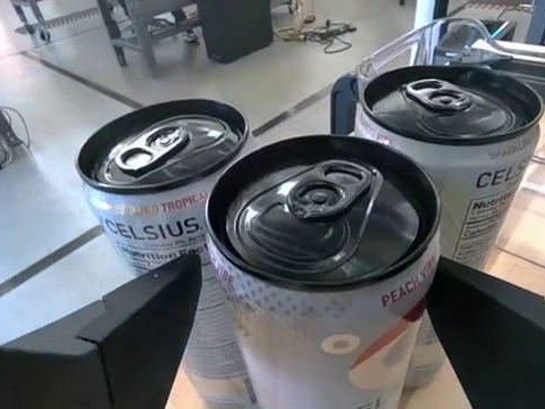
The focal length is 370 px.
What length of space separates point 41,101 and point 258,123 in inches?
76.18

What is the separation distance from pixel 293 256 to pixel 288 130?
2.205m

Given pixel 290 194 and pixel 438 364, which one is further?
pixel 438 364

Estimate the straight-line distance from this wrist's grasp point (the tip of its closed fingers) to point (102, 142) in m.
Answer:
0.078

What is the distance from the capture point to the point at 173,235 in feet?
0.343

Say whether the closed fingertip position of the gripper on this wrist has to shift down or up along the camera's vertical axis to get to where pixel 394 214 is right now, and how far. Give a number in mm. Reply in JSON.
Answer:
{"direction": "up", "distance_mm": 18}

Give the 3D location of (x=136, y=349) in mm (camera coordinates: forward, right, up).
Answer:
(71, -26, -28)

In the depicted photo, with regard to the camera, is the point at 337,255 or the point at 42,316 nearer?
the point at 337,255

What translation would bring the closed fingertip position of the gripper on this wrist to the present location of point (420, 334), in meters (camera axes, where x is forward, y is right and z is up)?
(0.048, 0.051, -0.037)

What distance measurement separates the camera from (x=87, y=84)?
319.5cm

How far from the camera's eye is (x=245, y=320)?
3.56 inches

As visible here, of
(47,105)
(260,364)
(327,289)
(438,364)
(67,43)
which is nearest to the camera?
(327,289)

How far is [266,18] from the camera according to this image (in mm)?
3247

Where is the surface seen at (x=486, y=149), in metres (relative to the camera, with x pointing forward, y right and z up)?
(0.099, 0.059, 0.015)

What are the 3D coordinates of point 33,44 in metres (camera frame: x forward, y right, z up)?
(4.258, -2.741, 1.830)

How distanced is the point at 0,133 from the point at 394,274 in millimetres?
2949

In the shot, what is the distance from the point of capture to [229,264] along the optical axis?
0.082 meters

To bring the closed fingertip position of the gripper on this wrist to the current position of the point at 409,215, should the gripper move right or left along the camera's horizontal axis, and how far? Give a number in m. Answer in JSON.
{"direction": "right", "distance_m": 0.020}

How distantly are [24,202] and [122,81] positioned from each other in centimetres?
160.0

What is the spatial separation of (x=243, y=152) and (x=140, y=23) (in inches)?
130.84

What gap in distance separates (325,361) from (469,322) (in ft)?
0.113

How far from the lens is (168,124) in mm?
124

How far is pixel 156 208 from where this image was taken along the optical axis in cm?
9.9

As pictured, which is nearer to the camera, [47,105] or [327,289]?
[327,289]

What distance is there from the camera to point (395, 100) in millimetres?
121

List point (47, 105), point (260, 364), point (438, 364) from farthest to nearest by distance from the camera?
point (47, 105) → point (438, 364) → point (260, 364)

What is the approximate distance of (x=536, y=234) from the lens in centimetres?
26.4
